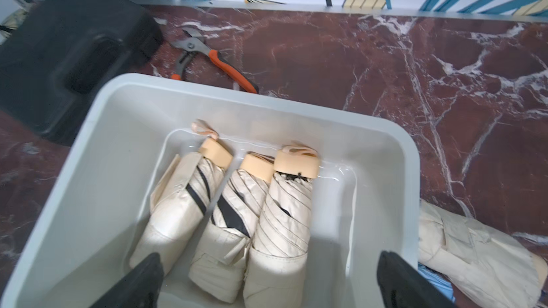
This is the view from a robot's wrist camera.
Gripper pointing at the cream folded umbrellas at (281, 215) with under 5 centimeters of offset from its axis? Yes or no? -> No.
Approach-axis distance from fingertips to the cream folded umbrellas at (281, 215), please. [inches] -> 4.8 inches.
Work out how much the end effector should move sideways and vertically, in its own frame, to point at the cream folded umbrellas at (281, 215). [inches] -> Right by 0.4 inches, down by 3.8 inches.
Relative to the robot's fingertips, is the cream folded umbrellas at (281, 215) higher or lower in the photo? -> Higher.
